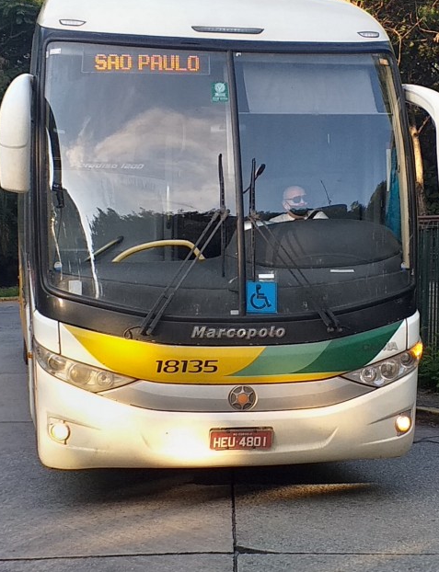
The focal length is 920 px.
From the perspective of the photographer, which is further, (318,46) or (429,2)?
(429,2)

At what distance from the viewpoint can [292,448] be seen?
578 centimetres

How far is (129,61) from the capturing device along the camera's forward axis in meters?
6.05

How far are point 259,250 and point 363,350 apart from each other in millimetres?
931

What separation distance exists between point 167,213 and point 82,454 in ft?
5.28

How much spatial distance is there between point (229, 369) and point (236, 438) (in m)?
0.43

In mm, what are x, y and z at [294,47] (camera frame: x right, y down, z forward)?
(506, -1621, 6193)

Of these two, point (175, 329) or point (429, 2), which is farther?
point (429, 2)

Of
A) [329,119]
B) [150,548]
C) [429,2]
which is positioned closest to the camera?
[150,548]

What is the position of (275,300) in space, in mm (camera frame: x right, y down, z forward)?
(355, 90, 5797)

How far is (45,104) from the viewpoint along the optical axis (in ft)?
19.6

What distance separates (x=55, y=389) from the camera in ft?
18.7

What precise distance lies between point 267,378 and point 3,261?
1504 inches

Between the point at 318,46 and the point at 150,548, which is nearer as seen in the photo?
the point at 150,548

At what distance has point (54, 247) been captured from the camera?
584 cm

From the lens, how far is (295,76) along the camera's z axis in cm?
616

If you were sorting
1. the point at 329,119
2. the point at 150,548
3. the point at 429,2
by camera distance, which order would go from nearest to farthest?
the point at 150,548
the point at 329,119
the point at 429,2

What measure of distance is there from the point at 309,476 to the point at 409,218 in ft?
6.93

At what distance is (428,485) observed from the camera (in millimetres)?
6699

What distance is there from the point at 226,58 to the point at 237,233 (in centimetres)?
121

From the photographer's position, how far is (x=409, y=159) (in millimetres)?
6254

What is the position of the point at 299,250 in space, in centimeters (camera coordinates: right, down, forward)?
(52, -23, 590)

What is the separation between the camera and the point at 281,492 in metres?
6.45
